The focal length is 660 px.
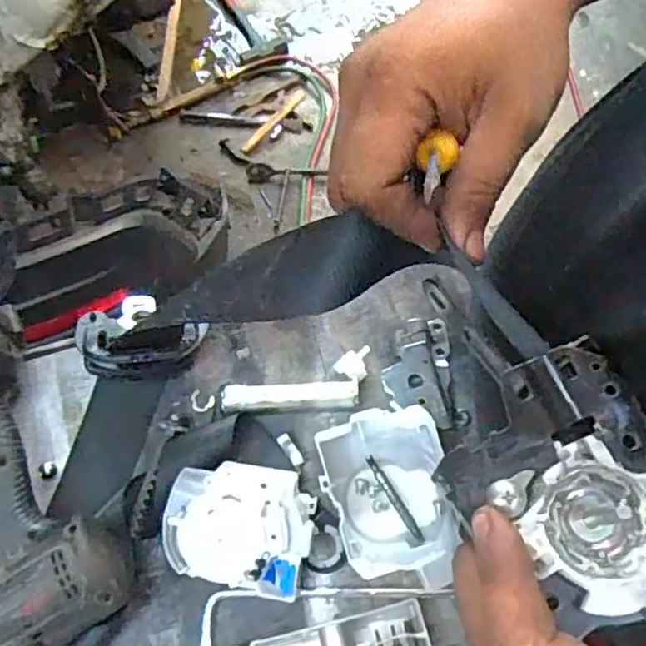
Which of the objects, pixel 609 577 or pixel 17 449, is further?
pixel 17 449

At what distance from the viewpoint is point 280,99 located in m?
1.594

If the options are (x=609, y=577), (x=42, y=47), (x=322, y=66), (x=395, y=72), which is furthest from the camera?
(x=322, y=66)

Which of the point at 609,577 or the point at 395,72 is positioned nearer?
the point at 609,577

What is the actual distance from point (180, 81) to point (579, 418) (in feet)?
5.254

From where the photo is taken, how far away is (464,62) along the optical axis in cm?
25.7

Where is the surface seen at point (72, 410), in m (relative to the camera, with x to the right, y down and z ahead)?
(-0.181, 0.063, 0.476)

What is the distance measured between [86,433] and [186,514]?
0.360 feet

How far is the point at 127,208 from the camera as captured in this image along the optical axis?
1.002 meters

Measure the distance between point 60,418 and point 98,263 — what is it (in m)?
0.580

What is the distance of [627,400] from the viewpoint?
9.63 inches

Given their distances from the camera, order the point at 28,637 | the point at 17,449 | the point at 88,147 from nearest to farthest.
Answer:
the point at 28,637 < the point at 17,449 < the point at 88,147

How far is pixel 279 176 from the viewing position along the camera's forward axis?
1.523m

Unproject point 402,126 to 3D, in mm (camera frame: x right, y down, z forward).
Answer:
(31, -78, 260)

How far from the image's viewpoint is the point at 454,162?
0.286m

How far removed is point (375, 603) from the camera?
16.76 inches

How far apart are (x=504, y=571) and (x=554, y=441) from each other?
0.182 ft

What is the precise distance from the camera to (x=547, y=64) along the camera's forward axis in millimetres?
268

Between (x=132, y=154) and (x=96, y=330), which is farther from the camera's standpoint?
(x=132, y=154)

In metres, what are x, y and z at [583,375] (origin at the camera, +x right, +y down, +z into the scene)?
(0.098, 0.020, 0.249)

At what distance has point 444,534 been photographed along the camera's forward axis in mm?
433

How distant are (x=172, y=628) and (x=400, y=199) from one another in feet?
1.062

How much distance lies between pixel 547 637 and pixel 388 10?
5.961 feet
